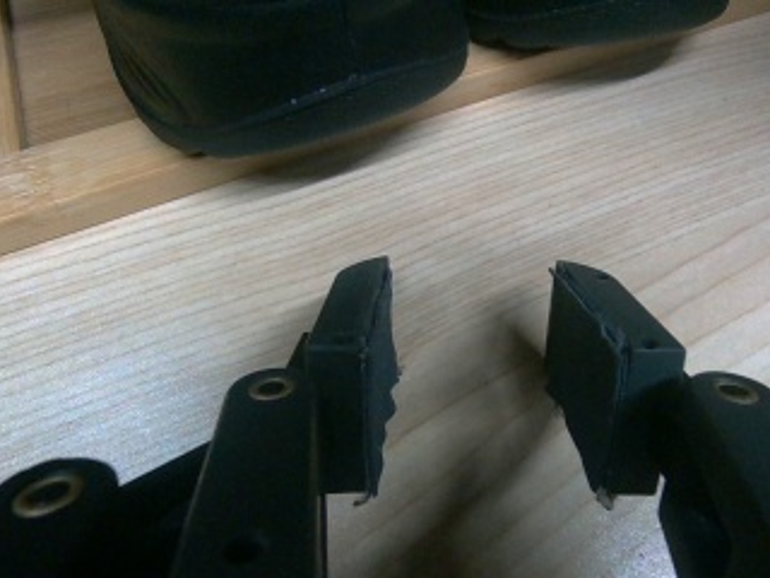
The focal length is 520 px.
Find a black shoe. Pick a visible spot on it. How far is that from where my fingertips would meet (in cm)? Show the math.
Where the fingertips would meet: pixel (468, 324), depth ≈ 11.4 cm
Black shoe: pixel (251, 75), depth ≈ 9.7 cm
Forward = object depth - fingertip depth = 9.7 - 11.4 = -1.7 cm
Right of the fingertips ≈ -4.2 cm
Down from the fingertips ≈ -4.7 cm
Total distance = √(forward² + right² + down²) = √((-1.7)² + (-4.2)² + (-4.7)²) = 6.5 cm
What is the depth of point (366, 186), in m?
0.134
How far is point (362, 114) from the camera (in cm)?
10.7
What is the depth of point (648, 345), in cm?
7.0
